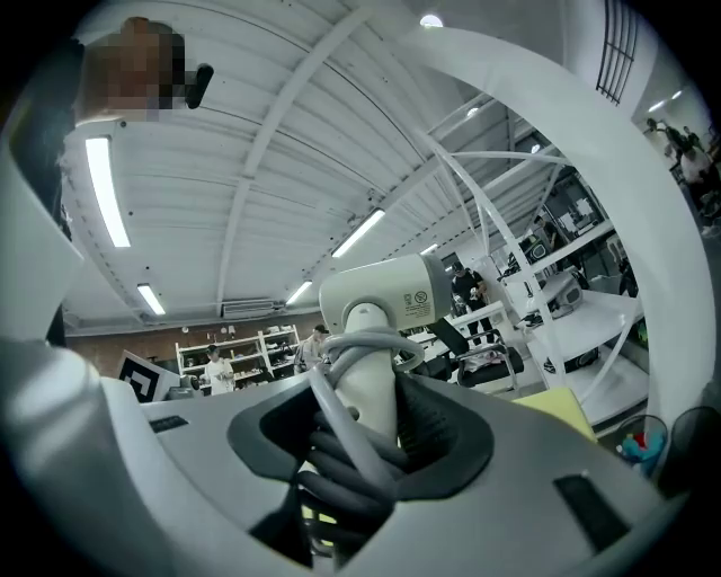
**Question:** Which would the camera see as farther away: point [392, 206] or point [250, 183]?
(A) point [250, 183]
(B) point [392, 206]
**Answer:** (B)

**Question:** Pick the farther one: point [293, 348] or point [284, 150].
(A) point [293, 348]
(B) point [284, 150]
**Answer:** (A)

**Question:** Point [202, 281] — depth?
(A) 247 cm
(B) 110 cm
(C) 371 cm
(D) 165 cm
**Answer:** (A)

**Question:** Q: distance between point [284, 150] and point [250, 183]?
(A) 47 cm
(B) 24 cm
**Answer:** (A)

